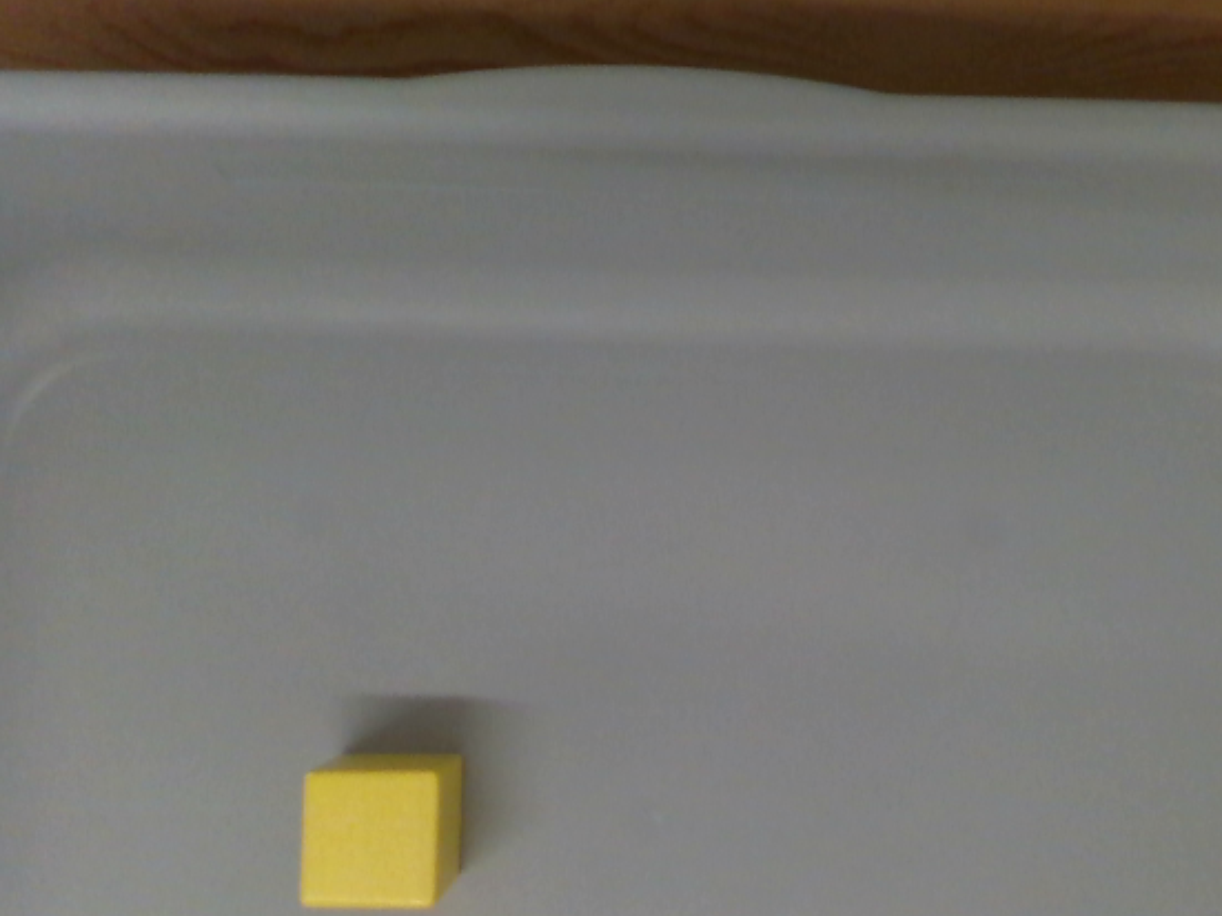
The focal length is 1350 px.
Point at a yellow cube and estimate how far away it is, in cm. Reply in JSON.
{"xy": [384, 832], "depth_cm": 43.8}
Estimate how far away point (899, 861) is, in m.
0.489
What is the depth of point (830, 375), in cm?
49.8
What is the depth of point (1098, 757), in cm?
49.3
